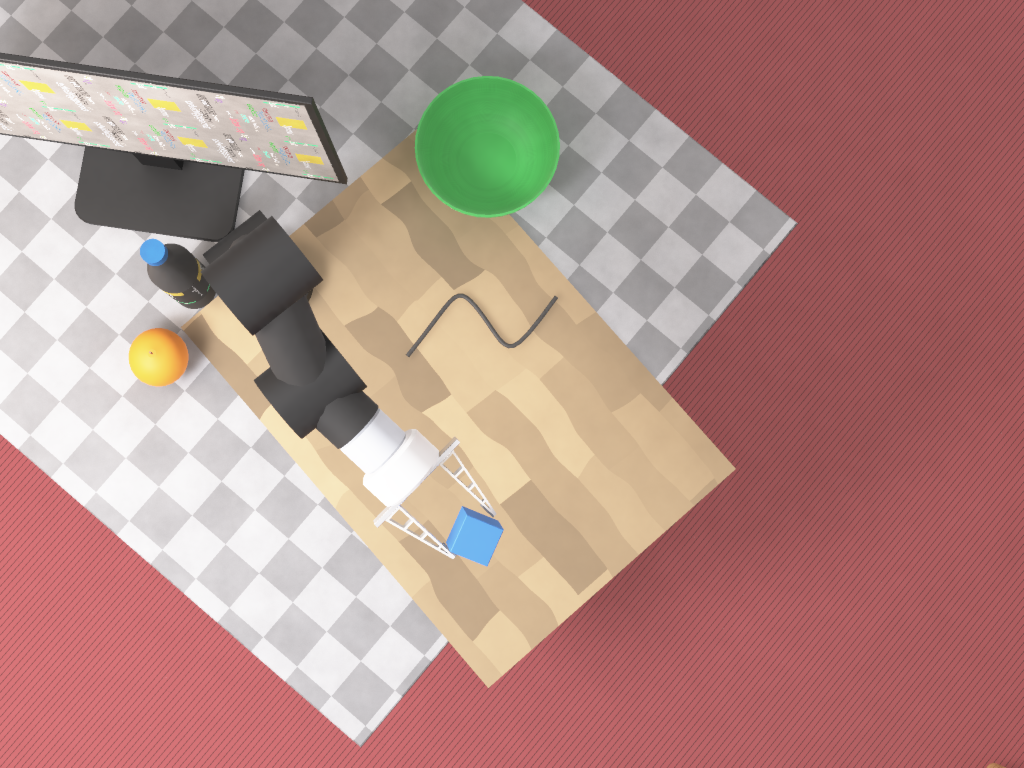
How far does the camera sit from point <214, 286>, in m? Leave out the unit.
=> 1.38
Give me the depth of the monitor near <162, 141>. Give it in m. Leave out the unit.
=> 1.77
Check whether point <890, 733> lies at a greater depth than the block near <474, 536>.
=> Yes.
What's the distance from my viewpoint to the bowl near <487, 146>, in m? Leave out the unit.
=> 1.95
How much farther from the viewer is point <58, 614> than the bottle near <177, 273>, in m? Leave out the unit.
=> 0.71
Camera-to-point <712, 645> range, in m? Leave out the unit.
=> 2.47
